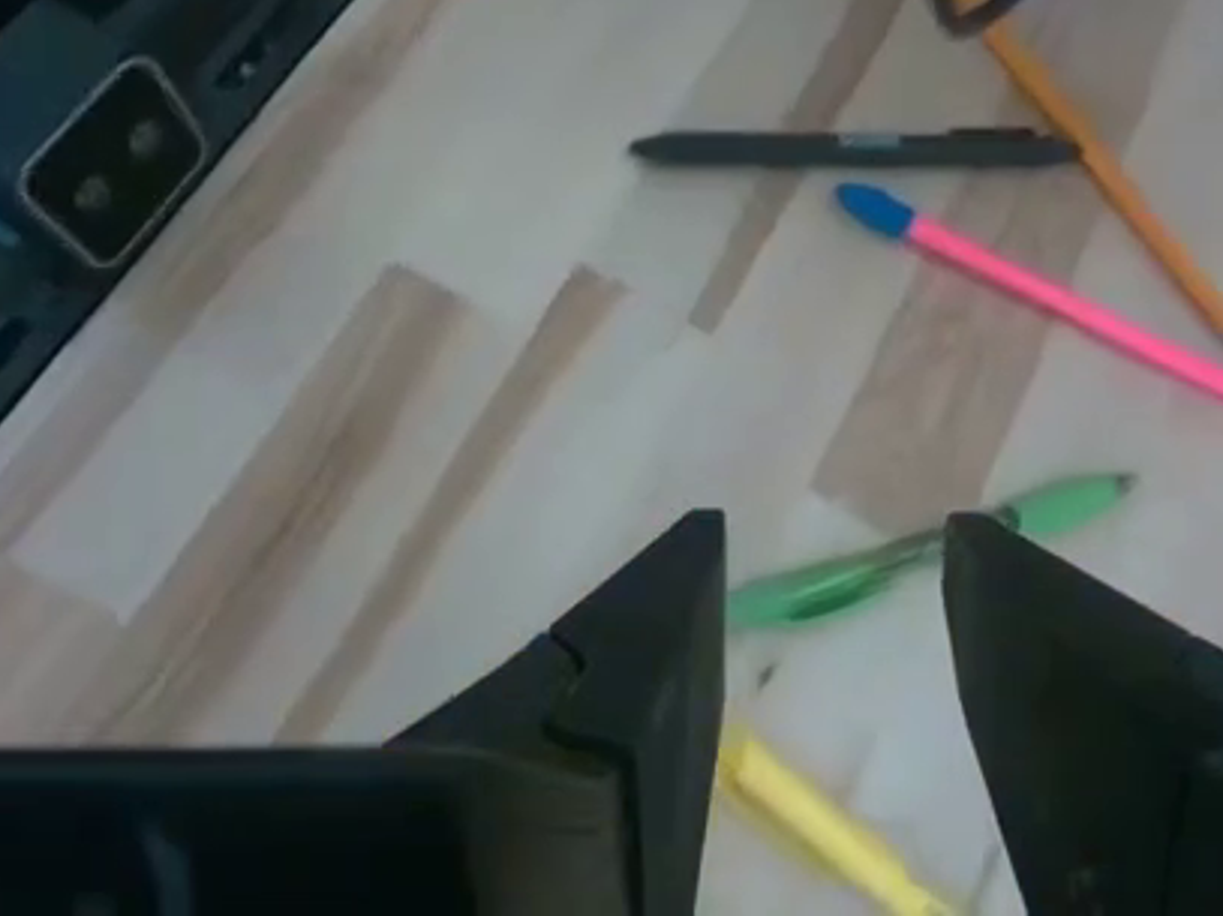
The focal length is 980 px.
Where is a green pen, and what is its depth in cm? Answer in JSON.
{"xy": [806, 596], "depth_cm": 25.7}
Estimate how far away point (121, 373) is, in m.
0.25
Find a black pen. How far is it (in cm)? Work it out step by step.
Pixel: (966, 148)
Edge pixels: (632, 147), (1074, 147)
Span in pixels = 1074 − 632 = 442 px
Physical span ≈ 14.2 cm
Distance from the camera = focal length × physical span ÷ span in pixels = 980 × 14.2 ÷ 442 = 31.5 cm
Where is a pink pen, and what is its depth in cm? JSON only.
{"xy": [893, 220], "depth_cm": 29.2}
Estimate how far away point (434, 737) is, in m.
0.06
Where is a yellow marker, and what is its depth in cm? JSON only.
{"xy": [758, 782], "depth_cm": 24.0}
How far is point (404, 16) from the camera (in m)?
0.29
